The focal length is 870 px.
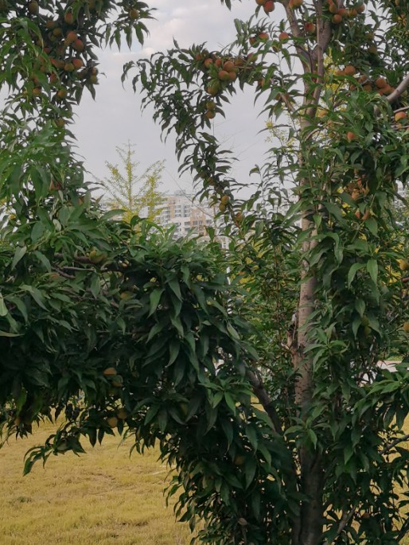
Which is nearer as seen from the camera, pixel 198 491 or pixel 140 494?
pixel 198 491

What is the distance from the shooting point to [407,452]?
11.2 feet

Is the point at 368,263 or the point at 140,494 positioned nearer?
the point at 368,263

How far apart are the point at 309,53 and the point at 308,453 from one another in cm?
181

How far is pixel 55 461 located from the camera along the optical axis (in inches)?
495

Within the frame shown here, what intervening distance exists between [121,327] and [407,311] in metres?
1.20

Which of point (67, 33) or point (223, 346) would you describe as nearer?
point (223, 346)

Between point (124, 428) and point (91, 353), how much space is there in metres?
0.41

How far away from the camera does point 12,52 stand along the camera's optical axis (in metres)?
3.59

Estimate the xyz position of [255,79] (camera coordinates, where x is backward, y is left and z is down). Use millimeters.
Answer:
(-4175, -243, -941)

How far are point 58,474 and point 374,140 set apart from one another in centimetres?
942

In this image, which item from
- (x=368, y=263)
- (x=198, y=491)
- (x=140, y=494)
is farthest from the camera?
(x=140, y=494)

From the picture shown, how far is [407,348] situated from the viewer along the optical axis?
3.13m

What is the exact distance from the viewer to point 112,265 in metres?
3.01

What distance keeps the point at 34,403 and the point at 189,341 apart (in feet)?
1.80

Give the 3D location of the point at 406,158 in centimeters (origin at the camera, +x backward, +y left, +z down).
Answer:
(-275, -65, -37)

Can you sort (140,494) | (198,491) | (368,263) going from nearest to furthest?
(368,263) < (198,491) < (140,494)

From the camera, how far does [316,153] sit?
3.18 meters

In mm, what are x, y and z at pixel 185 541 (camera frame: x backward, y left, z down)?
(-8348, 141, 2397)

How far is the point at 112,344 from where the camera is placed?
300cm

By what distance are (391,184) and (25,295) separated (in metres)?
1.29

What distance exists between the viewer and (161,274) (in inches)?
117

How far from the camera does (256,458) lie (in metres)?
3.41
